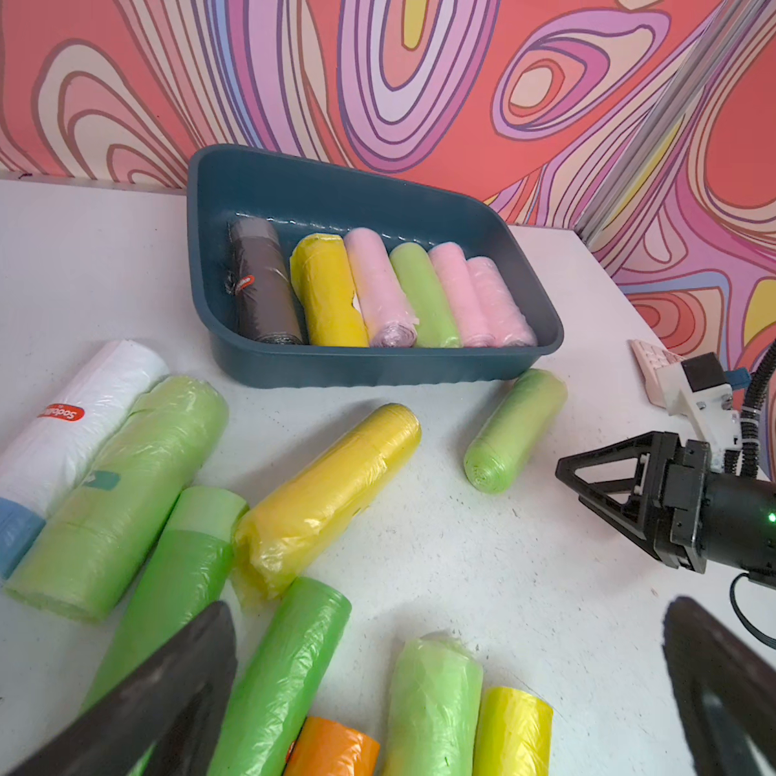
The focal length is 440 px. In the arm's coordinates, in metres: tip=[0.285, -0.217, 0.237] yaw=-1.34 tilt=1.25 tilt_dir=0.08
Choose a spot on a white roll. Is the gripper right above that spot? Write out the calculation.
White roll: pixel (70, 416)
Where the gripper would land: (292, 733)
Offset right in the picture ≈ -0.163 m
Offset up in the picture ≈ 0.135 m
Picture right, in the arm's axes = (cos(yaw), sin(yaw)) = (cos(-1.34), sin(-1.34)) = (0.229, -0.973)
Picture up, in the arm's axes = (-sin(yaw), cos(yaw)) = (0.973, 0.229)
Move = offset right × picture right + offset up × picture up = -0.163 × (0.229, -0.973) + 0.135 × (0.973, 0.229) = (0.094, 0.190) m
Goal = tip + move = (0.285, -0.217) + (0.094, 0.190) = (0.379, -0.027) m
Distance to move = √(0.094² + 0.190²) = 0.212 m
Lined up (within 0.02 m)? 0.212 ≥ 0.02, so no
